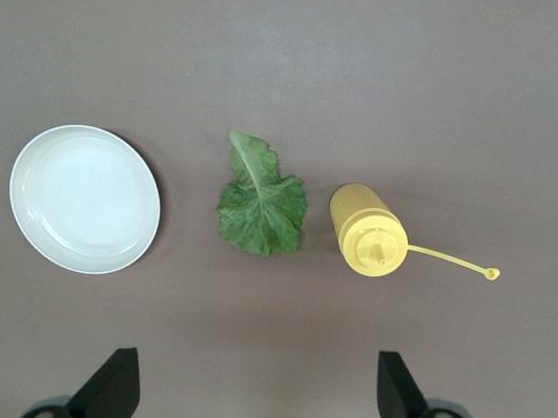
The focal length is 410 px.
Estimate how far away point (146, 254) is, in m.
0.568
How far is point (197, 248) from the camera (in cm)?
56.4
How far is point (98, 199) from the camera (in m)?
0.547
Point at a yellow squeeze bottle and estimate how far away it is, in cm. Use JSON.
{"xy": [368, 230], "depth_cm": 37.5}
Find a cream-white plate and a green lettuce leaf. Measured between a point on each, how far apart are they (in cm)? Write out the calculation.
Cream-white plate: at (83, 199), depth ≈ 54.7 cm
Green lettuce leaf: at (261, 199), depth ≈ 52.6 cm
Difference across the image ≈ 24.2 cm
Depth difference = 54.7 − 52.6 = 2.1 cm
Straight-line distance = √(difference across the image² + depth difference²) = √(24.2² + 2.1²) = 24.3 cm
